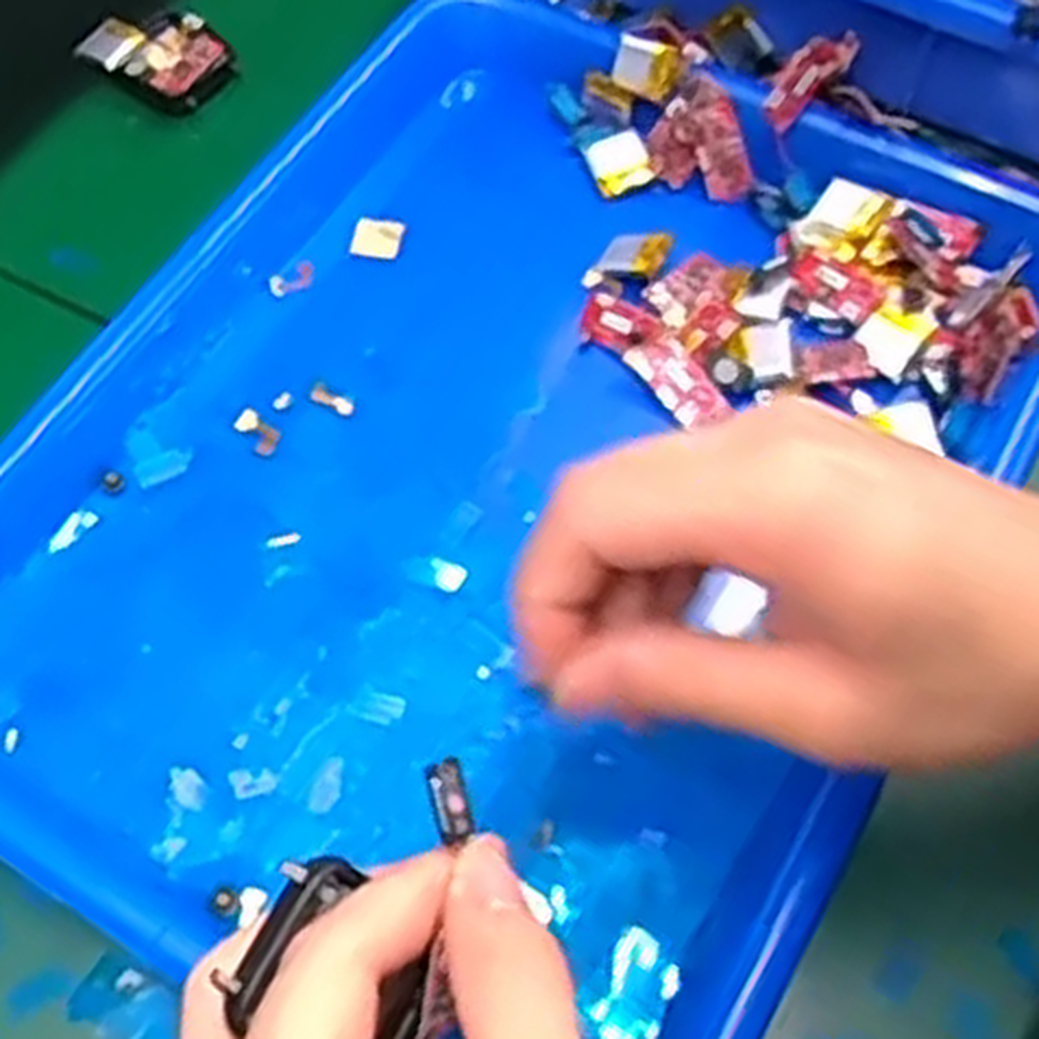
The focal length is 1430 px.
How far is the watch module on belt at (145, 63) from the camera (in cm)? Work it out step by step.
Edge pixels: (102, 21), (218, 90)
Real size ~ 5.1 cm
Size in the image = sqrt((218 - 102)**2 + (90 - 21)**2) = 135 px
Depth = focal length * real size / size in the image = 1430 * 5.1 / 135 = 54.0 cm
